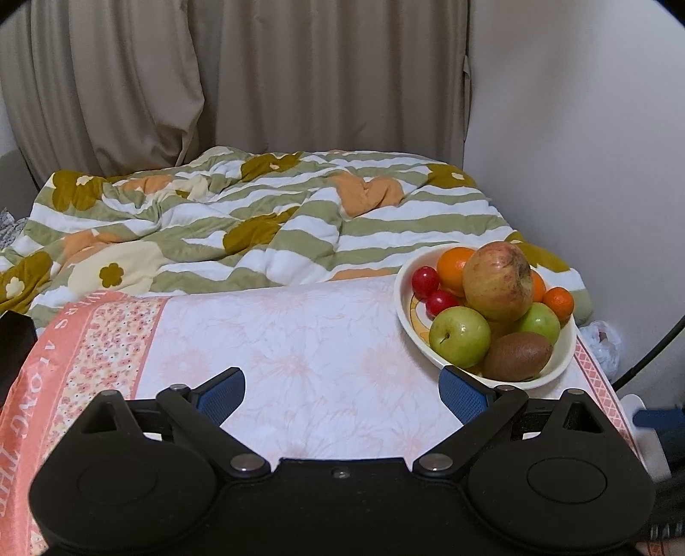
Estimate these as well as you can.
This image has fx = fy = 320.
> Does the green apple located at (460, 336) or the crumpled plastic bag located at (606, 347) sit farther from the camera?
Probably the crumpled plastic bag.
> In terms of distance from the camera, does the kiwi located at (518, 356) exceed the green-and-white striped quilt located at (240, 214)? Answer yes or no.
No
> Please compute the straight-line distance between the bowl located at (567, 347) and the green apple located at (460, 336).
The distance is about 0.127 meters.
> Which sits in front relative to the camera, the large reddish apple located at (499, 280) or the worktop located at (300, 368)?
The large reddish apple, I think.
